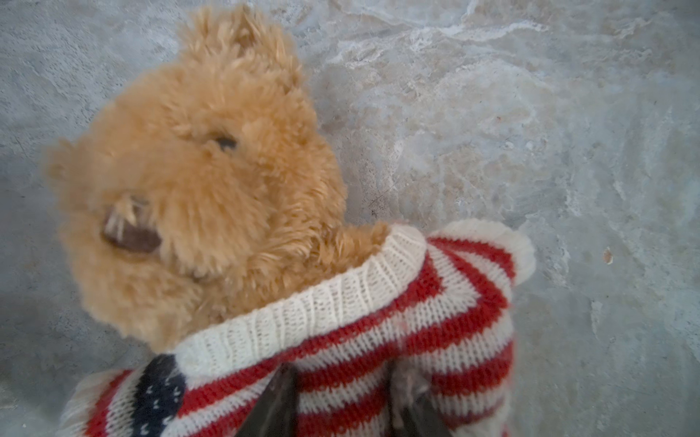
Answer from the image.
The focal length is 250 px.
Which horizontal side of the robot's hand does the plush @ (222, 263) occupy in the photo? Left
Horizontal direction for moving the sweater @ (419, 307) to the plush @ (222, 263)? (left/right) Left
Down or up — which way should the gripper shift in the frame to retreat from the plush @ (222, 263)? Down
